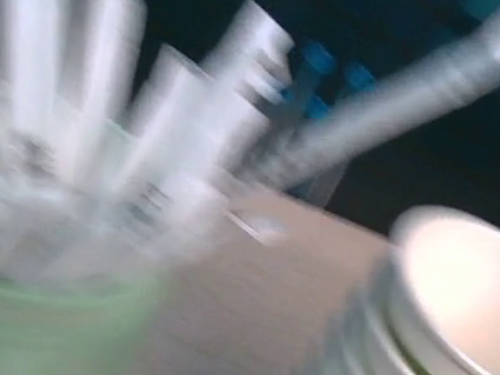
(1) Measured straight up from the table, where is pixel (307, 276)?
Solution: 0 millimeters.
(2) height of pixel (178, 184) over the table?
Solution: 170 millimeters.
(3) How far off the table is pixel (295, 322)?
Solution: 0 millimeters.
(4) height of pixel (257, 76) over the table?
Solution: 211 millimeters.
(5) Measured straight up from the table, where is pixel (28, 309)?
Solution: 149 millimeters.
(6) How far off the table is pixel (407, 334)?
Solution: 185 millimeters.
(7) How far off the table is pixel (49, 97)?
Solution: 166 millimeters.
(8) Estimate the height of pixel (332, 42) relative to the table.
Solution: 140 millimeters.
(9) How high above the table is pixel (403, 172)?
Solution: 67 millimeters.
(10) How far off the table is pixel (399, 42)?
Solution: 162 millimeters.
